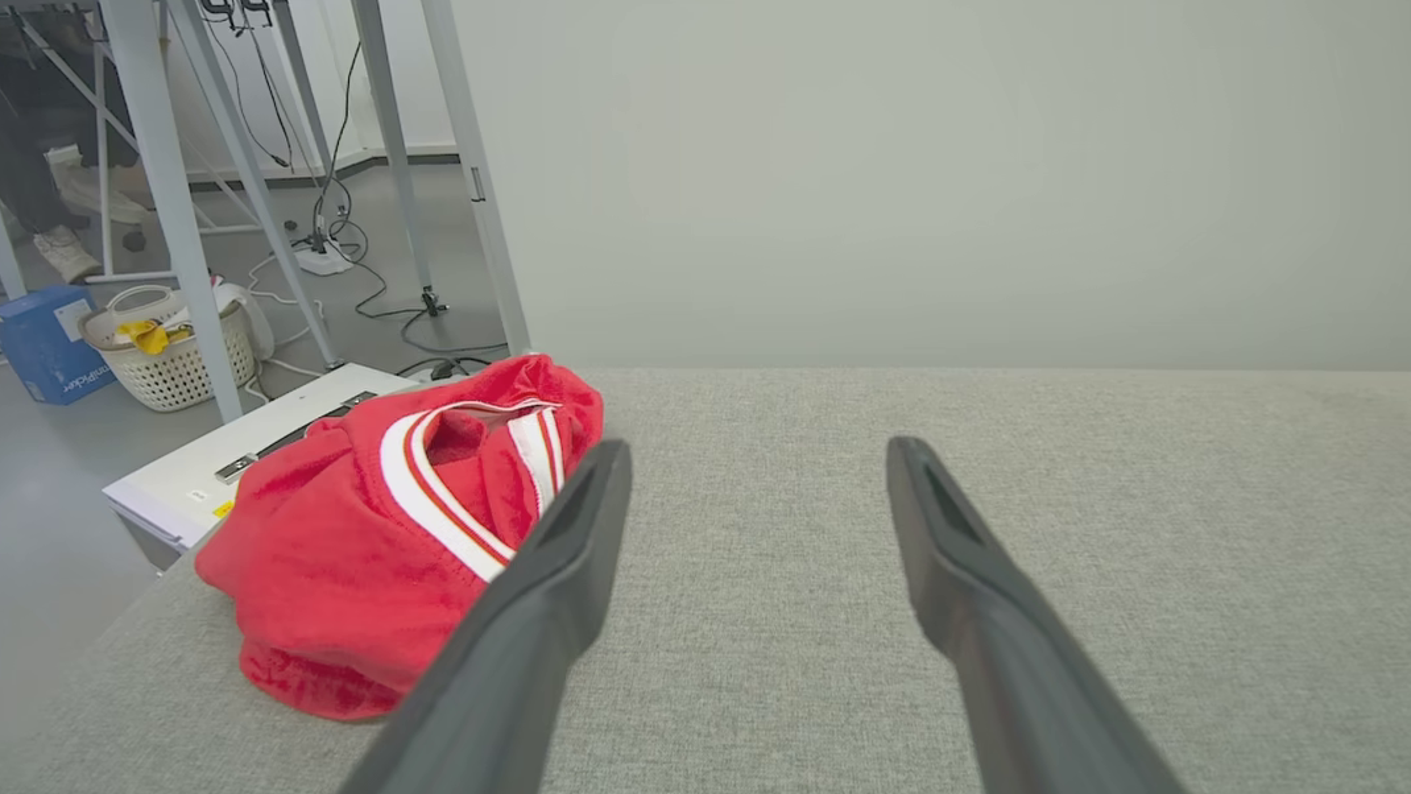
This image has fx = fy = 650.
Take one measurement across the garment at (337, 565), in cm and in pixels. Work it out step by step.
Real size ≈ 16.8 cm
Edge pixels: (251, 679), (489, 368)
Size in the image = √((489 − 251)² + (679 − 368)²) = 392 px
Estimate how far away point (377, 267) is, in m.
1.602
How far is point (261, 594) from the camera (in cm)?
21.1
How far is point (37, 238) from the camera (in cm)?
153.8
